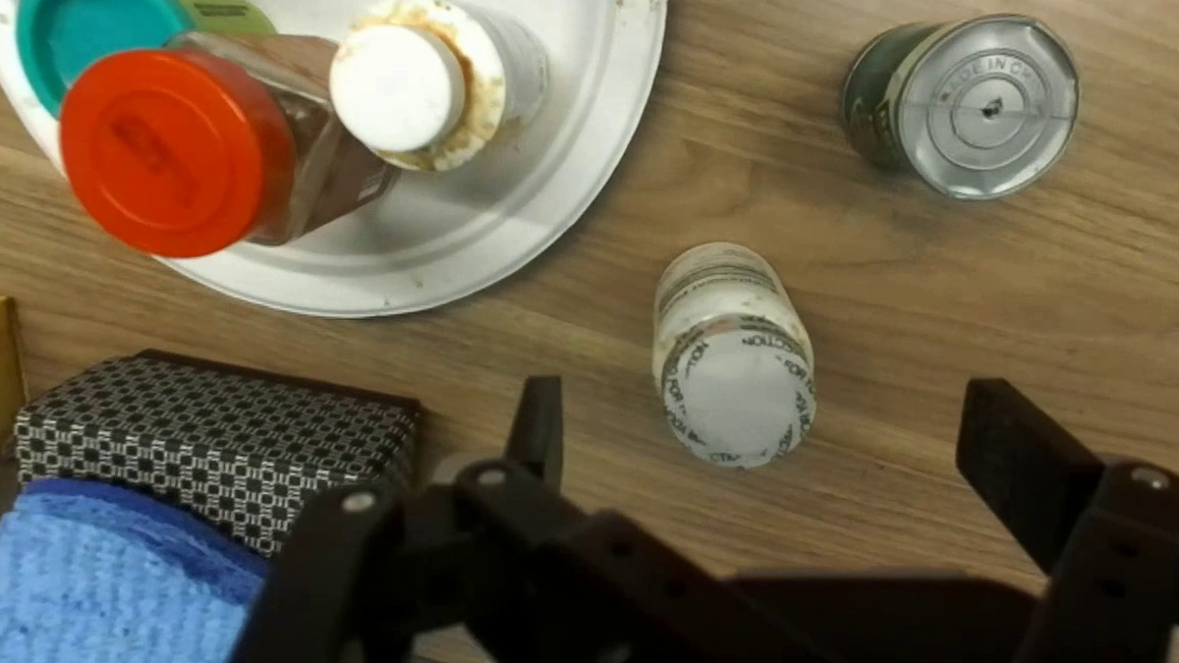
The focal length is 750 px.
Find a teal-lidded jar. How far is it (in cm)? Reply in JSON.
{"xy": [102, 9], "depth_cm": 20.0}
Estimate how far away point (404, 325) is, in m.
0.281
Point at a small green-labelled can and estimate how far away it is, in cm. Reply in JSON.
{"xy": [961, 91], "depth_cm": 18.5}
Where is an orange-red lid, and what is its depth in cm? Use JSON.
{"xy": [174, 129], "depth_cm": 15.3}
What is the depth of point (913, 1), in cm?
23.8
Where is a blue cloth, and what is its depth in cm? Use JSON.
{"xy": [124, 585], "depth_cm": 22.1}
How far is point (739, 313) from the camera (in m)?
0.198
